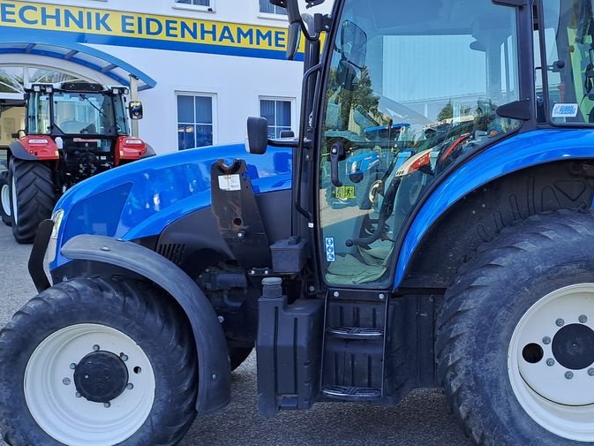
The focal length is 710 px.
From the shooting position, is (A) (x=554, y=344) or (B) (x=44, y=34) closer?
(A) (x=554, y=344)

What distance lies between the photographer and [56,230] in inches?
141

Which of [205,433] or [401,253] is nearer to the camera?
[401,253]

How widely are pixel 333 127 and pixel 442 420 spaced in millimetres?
1617

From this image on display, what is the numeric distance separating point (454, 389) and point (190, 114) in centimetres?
1422

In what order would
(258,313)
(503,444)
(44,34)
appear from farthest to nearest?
(44,34) > (258,313) > (503,444)

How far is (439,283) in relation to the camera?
3.05 metres

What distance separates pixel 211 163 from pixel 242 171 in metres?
0.27

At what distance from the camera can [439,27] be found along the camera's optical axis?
9.69 feet

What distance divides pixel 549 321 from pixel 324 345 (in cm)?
95

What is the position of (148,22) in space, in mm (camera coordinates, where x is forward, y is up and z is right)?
(15741, 4273, -3115)

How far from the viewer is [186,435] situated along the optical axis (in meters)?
3.53

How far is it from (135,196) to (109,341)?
27.3 inches

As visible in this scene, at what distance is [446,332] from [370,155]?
82cm

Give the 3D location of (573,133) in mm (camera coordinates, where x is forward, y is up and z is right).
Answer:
(2813, 368, 1134)

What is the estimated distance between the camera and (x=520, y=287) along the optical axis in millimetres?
2677

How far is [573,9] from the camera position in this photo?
291cm

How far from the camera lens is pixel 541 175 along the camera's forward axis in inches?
115

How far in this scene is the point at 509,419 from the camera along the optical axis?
8.84 feet

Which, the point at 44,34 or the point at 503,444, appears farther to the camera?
the point at 44,34

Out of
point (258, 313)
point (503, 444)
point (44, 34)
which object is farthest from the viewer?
point (44, 34)

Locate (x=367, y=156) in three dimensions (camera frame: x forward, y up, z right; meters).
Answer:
(3.04, 0.28, 0.30)

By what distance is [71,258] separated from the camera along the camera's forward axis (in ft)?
10.2
